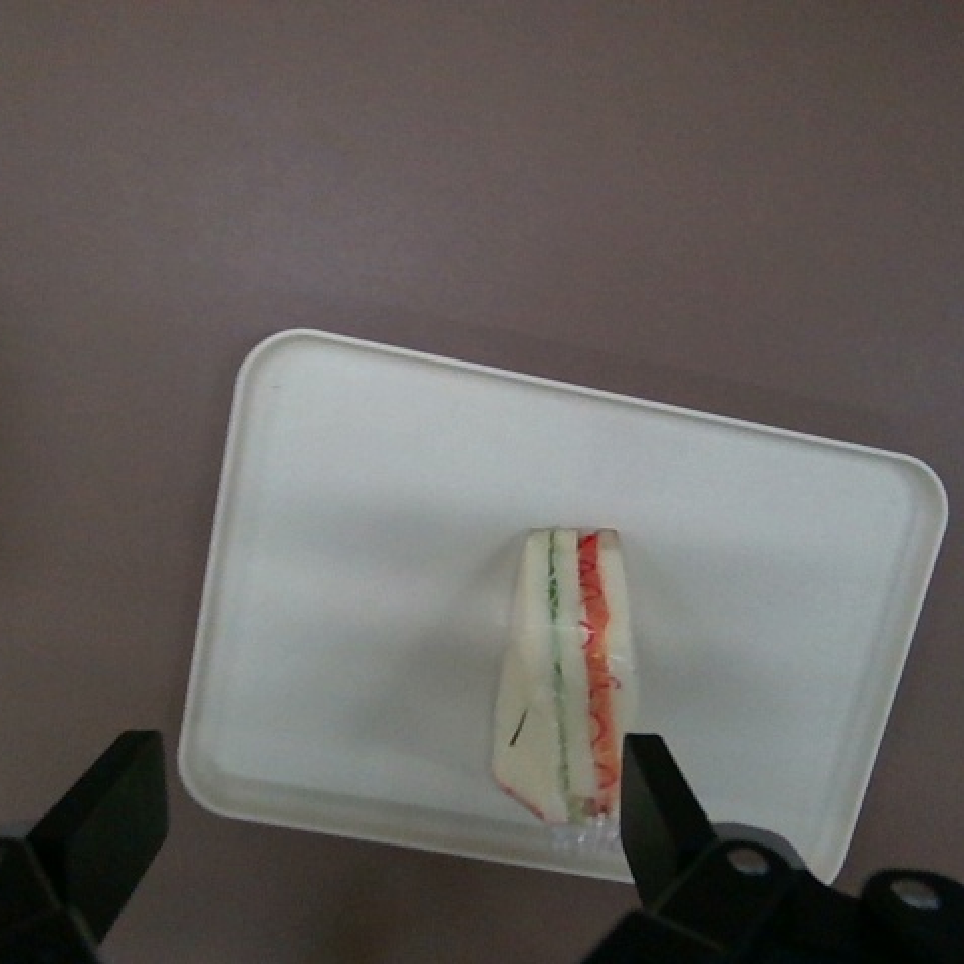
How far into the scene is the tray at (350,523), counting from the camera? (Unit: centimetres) 41
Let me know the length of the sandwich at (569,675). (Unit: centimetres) 14
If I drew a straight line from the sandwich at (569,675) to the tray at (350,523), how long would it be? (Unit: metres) 0.14
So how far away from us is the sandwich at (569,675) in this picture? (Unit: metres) 0.36
